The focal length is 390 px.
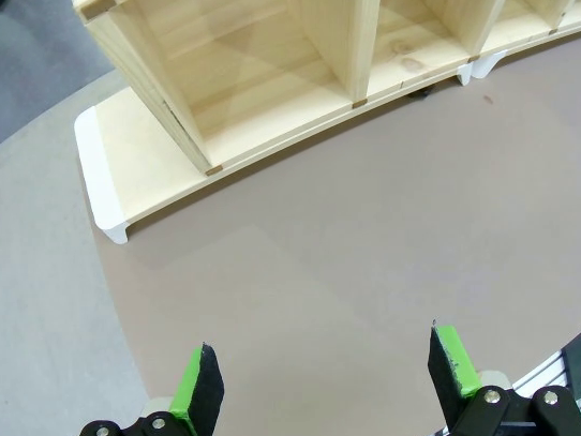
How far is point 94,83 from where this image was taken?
1.56 metres

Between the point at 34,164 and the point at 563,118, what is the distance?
1.88 meters

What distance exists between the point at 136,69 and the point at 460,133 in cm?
42.4

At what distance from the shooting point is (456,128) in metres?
0.50

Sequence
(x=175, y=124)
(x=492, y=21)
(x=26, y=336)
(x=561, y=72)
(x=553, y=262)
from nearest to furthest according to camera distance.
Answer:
1. (x=175, y=124)
2. (x=492, y=21)
3. (x=553, y=262)
4. (x=561, y=72)
5. (x=26, y=336)

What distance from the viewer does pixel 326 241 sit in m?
0.48

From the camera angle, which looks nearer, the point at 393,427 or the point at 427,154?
the point at 393,427

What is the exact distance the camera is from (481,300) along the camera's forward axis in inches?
17.26

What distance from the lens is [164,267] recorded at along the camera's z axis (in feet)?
1.59

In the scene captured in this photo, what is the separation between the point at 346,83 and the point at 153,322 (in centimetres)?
38.1

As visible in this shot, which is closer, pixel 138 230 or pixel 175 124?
pixel 175 124

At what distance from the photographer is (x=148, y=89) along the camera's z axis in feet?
0.93

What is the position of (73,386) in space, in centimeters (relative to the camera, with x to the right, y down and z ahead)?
(-84.3, 64.5, 124.2)

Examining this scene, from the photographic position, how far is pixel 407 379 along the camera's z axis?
42.2cm

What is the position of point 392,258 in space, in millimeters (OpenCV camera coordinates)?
(126, 49, 463)

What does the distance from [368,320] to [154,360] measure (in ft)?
0.90

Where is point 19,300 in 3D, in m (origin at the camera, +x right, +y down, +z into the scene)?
(-1.151, 0.339, 1.344)

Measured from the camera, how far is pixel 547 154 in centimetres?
47.9

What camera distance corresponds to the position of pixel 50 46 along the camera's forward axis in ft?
5.20

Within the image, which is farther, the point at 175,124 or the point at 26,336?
the point at 26,336

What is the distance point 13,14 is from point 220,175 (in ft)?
7.88

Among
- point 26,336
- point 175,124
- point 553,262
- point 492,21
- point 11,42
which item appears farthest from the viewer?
point 11,42

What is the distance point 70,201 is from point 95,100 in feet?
1.56
